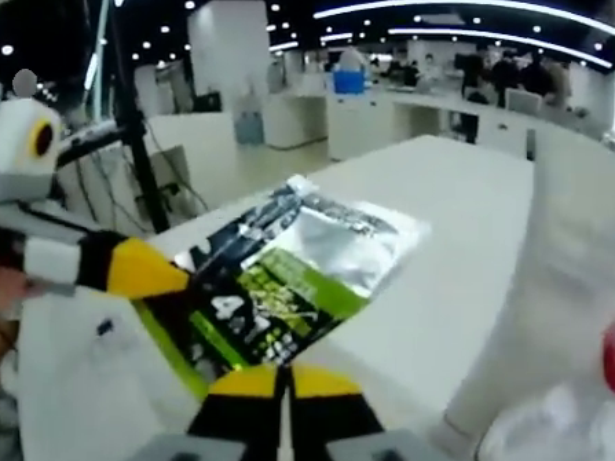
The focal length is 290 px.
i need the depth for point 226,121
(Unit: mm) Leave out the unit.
1877

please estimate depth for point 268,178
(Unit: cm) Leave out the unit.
262.5

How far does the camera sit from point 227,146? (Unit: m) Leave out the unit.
1.929

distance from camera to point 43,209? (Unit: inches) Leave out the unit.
5.4

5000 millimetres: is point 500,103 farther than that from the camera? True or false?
false

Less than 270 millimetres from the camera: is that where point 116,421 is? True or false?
true

